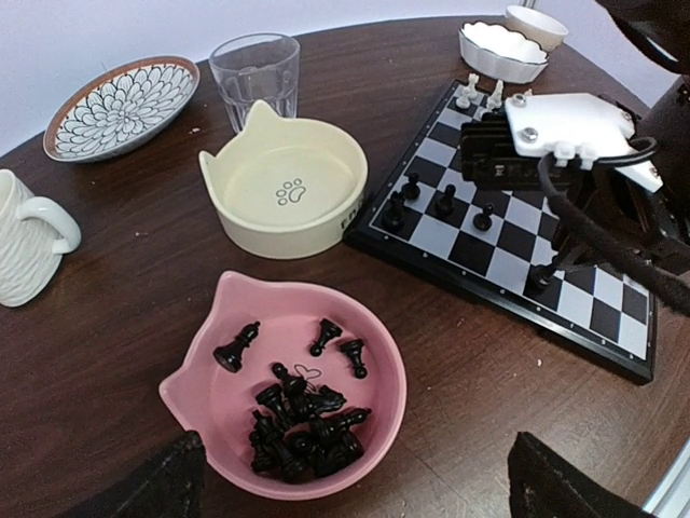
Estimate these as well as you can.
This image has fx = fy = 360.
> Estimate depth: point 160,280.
260 mm.
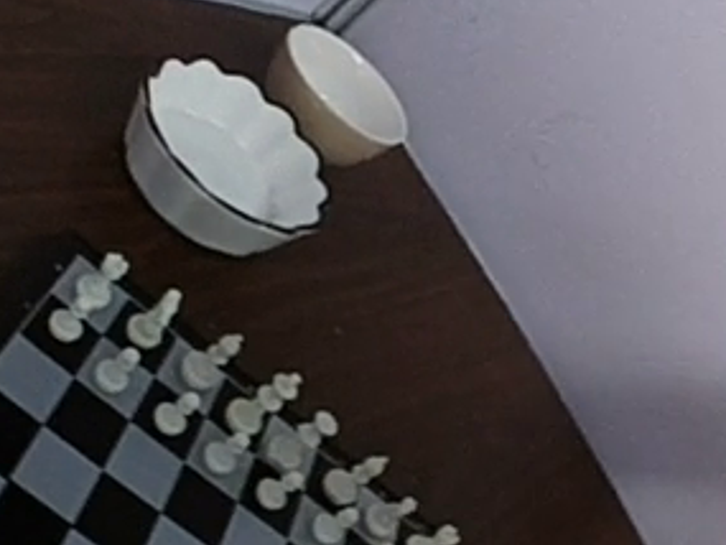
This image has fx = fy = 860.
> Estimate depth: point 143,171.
477 mm.
